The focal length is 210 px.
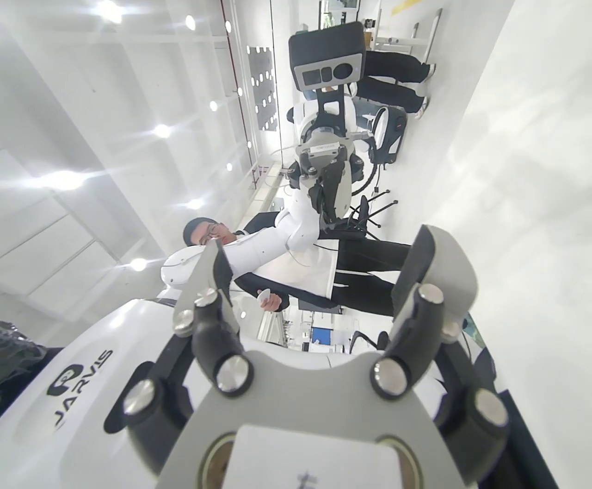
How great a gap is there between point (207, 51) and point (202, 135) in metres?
1.780

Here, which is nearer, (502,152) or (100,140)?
(502,152)

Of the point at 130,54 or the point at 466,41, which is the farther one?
the point at 130,54

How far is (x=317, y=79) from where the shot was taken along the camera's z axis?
0.199 meters

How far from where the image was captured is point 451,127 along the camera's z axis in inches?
66.11

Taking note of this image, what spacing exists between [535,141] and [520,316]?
216mm

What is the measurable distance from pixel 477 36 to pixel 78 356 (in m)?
2.482

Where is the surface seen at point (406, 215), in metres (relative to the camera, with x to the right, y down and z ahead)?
(1.075, -0.159, 2.375)

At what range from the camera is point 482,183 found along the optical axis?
1.089 feet

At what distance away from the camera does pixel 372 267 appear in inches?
44.03

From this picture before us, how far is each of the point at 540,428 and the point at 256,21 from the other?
289.83 inches

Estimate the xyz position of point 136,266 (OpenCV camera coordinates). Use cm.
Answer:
(-307.5, 65.0, 356.7)

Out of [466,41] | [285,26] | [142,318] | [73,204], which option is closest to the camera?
[142,318]

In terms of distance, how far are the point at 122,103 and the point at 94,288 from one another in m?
2.821

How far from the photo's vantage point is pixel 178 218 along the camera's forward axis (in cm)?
423.6

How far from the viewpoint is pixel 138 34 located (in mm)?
3246

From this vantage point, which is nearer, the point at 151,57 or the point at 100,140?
the point at 100,140

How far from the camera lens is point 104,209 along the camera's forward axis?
3091 mm

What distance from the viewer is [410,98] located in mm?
2083

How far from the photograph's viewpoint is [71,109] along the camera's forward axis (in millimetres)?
2612

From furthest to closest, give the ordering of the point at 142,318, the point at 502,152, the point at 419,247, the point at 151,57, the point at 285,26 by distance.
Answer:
the point at 285,26, the point at 151,57, the point at 142,318, the point at 502,152, the point at 419,247

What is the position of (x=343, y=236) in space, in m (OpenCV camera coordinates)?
(0.170, 0.043, 1.175)

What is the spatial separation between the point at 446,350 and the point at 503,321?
0.299 m
